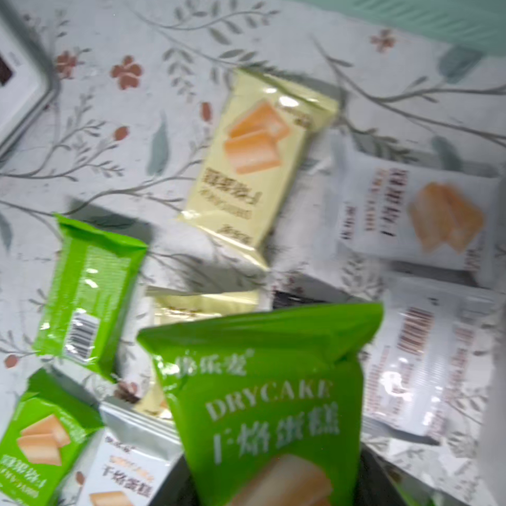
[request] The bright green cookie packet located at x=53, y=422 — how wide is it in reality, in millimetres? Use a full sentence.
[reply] A gripper closing on the bright green cookie packet located at x=53, y=422 needs an opening of about 42 millimetres.
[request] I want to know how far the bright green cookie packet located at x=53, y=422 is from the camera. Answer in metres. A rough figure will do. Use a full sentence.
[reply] The bright green cookie packet located at x=53, y=422 is at a depth of 0.20 metres.
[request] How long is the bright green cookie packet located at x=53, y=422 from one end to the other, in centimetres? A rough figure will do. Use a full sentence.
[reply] Measured along its longest side, the bright green cookie packet located at x=53, y=422 is about 7 centimetres.
